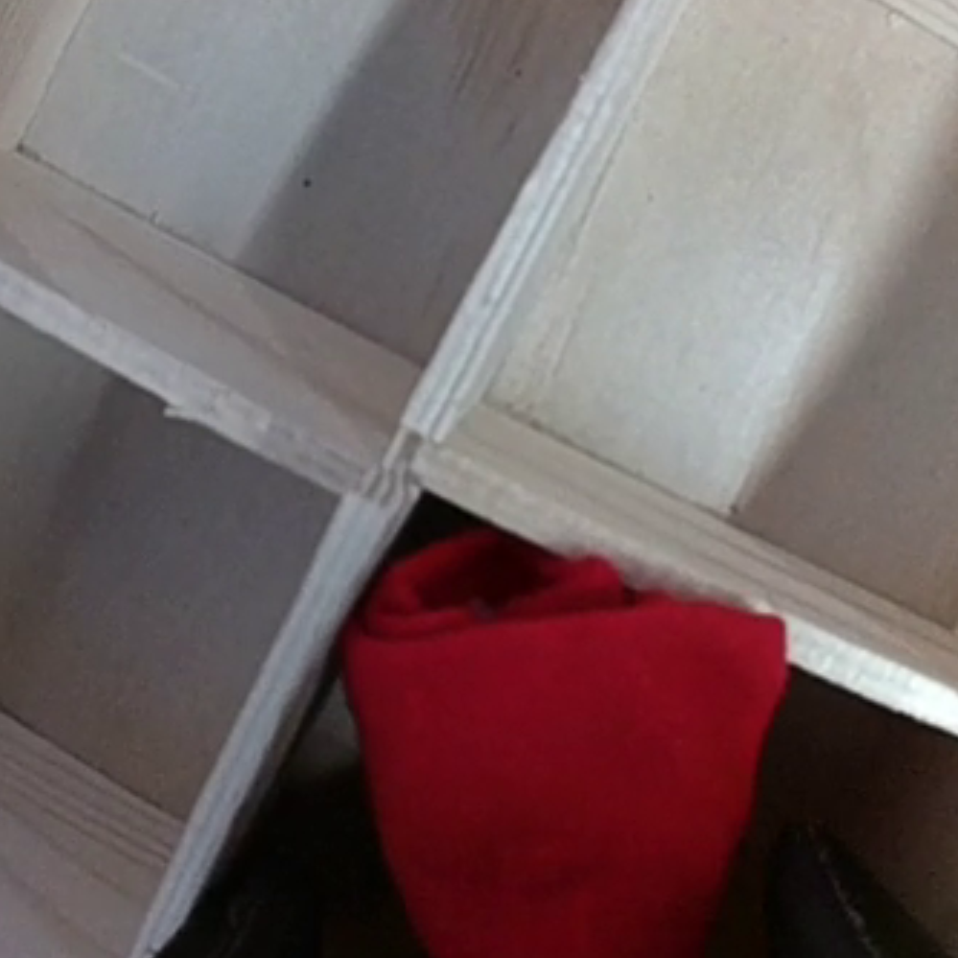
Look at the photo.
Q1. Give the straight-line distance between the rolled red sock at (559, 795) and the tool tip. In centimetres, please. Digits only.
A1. 2.5

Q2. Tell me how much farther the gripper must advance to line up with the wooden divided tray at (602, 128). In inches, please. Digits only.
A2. 0.9

